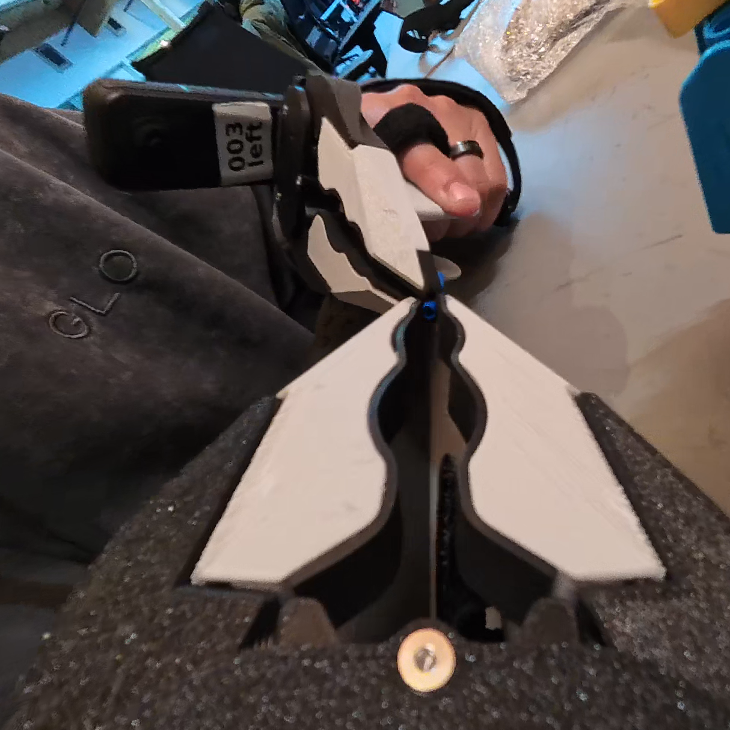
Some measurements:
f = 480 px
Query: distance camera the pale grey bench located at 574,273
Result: 8.6 inches
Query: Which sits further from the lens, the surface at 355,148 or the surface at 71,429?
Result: The surface at 71,429
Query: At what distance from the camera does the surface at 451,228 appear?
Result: 9.7 inches
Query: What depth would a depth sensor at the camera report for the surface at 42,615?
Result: 10.4 inches
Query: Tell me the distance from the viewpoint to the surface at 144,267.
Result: 13.6 inches
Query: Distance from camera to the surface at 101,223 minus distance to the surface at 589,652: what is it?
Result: 11.4 inches
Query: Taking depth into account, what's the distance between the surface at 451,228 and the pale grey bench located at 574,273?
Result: 2.7 inches
